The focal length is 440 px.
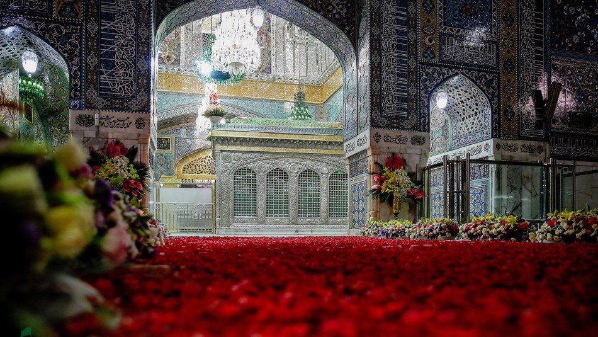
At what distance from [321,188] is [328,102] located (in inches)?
169

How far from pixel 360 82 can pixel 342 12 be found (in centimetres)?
135

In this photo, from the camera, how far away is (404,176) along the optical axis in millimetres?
7414

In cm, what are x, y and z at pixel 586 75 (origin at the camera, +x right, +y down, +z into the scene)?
(540, -174, 832)

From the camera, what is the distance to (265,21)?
47.9 ft

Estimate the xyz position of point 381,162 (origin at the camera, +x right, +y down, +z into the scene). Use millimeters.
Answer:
(1408, -96, 7527)

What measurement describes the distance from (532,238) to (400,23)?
14.3 ft

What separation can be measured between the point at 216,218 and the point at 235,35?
13.5ft

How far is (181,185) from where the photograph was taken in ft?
46.5

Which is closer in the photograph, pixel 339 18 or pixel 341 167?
pixel 339 18

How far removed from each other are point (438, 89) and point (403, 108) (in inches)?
37.3

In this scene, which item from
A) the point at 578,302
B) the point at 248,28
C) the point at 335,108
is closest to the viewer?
the point at 578,302

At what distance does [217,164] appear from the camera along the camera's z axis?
412 inches

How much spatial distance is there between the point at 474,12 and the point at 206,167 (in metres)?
9.96

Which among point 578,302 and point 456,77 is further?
point 456,77

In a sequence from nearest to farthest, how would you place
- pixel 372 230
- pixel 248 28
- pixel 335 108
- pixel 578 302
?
pixel 578 302 → pixel 372 230 → pixel 248 28 → pixel 335 108

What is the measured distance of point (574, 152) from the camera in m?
8.06

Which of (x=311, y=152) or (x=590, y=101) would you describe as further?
(x=311, y=152)

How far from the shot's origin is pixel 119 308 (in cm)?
113

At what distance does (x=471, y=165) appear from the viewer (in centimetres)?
816

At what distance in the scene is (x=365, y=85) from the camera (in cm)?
762

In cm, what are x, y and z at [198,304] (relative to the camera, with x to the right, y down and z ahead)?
(-26, 35, 113)

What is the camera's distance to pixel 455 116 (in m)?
8.77
